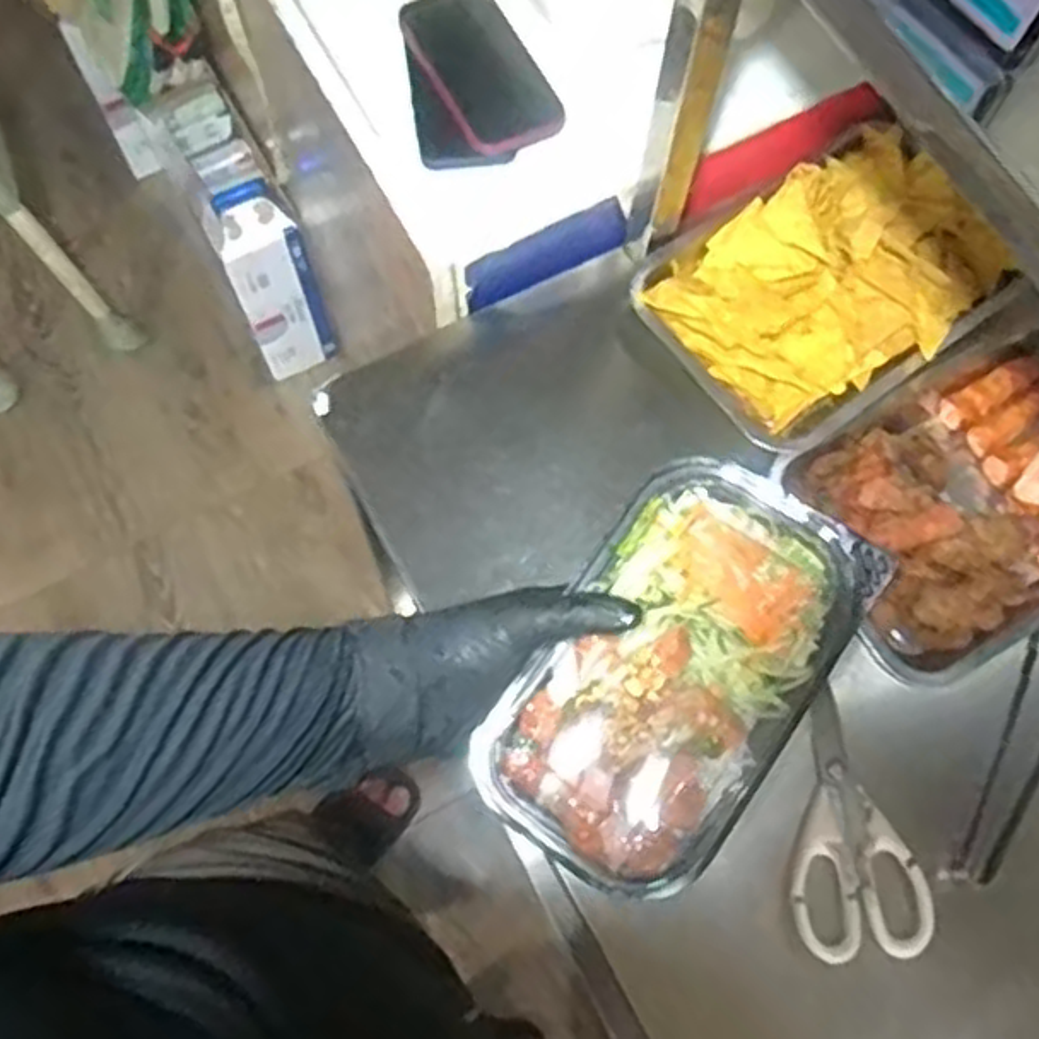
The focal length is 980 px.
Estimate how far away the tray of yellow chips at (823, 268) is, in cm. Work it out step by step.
Endpoints: (712, 395), (974, 205)
Real size: about 26.8 cm
Size in the image = sqrt((974 - 712)^2 + (395 - 205)^2) = 324 px
Depth = focal length * real size / size in the image = 980 * 26.8 / 324 = 81.1 cm
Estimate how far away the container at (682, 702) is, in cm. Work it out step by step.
Endpoints: (790, 492), (554, 859)
Real size: about 22.3 cm
Size in the image = sqrt((790 - 554)^2 + (859 - 492)^2) = 436 px
Depth = focal length * real size / size in the image = 980 * 22.3 / 436 = 50.1 cm
